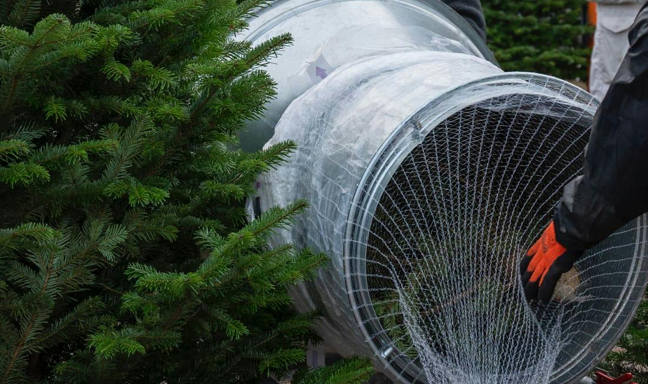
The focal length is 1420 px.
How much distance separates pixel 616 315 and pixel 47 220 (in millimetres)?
1252

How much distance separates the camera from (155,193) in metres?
2.86

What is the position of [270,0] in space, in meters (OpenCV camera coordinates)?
(-0.13, -0.47, 3.51)

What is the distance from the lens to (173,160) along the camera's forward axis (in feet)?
9.93

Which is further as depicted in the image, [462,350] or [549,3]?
[549,3]

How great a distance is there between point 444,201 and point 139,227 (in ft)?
2.16

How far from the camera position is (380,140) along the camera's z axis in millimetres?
2859

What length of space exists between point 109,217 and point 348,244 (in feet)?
1.56

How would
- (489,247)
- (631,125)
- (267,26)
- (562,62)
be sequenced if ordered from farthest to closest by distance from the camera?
(562,62) > (267,26) > (489,247) > (631,125)

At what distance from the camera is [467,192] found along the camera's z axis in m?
3.12

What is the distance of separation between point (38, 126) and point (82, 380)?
0.52 m

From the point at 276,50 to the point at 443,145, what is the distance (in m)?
0.43

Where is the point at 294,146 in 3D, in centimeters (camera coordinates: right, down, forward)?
(-6, -10, 309)

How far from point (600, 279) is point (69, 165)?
1203 mm

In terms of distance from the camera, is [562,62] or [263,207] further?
[562,62]

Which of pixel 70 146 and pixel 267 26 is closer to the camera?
pixel 70 146

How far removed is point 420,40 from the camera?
362 centimetres

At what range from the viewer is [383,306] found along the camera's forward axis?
2.99 m

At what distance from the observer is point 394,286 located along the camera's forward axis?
305 centimetres

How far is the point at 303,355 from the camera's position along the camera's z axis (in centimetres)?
309

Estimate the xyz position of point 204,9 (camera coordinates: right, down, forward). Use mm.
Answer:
(-248, -383, 3036)

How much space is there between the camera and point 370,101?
3018mm

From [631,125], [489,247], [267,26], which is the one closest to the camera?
[631,125]
